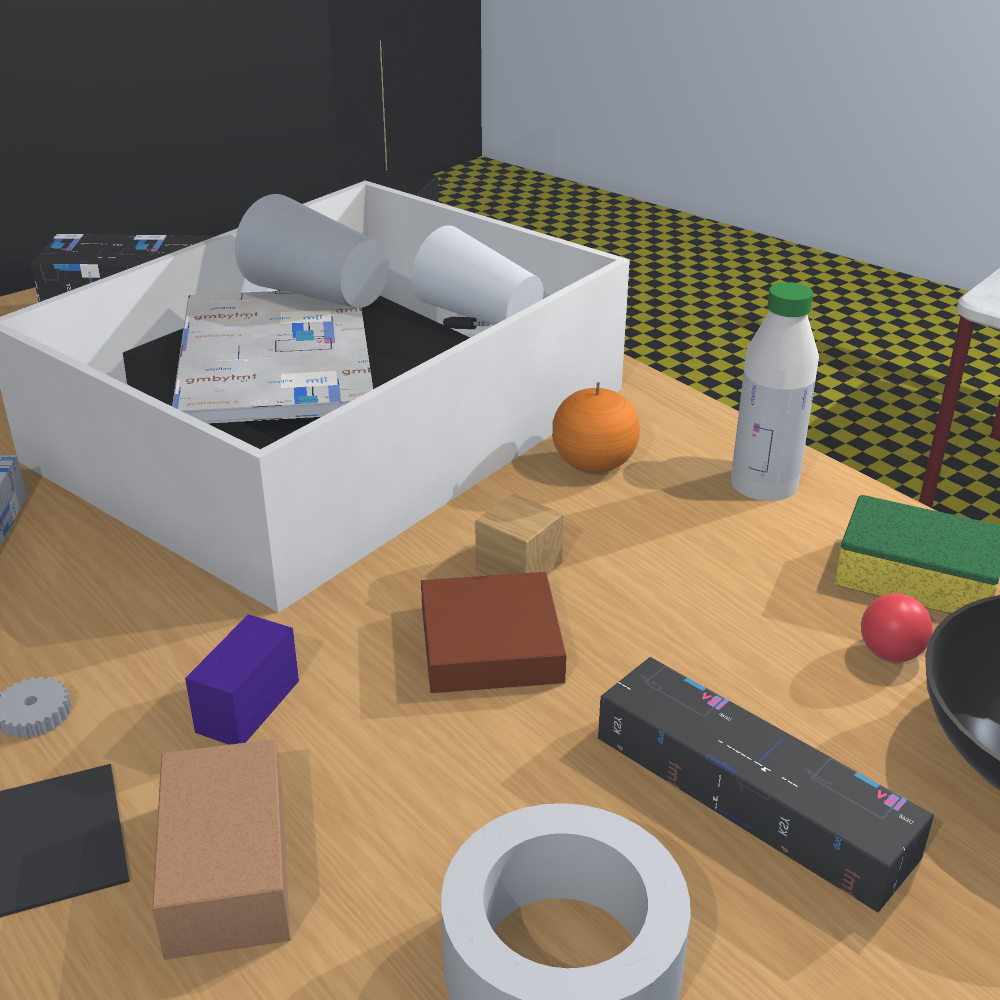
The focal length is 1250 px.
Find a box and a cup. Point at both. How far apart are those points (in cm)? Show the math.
Box: pixel (220, 850), depth ≈ 60.9 cm
Cup: pixel (471, 278), depth ≈ 98.6 cm
Offset across the image ≈ 36.4 cm
Depth offset = 98.6 - 60.9 = 37.7 cm
Total distance = √(offset across the image² + depth offset²) = √(36.4² + 37.7²) = 52.4 cm
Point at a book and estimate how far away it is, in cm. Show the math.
Pixel: (269, 357)
Edges: (179, 359), (367, 351)
Span in the image = √((367 - 179)² + (359 - 351)²) = 188 px
True span ≈ 13.8 cm
Distance from the camera = focal length · true span / span in the image = 1250 · 13.8 / 188 = 91.8 cm
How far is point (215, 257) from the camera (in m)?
1.057
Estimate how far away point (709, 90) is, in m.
3.749
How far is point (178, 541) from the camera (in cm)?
87.2
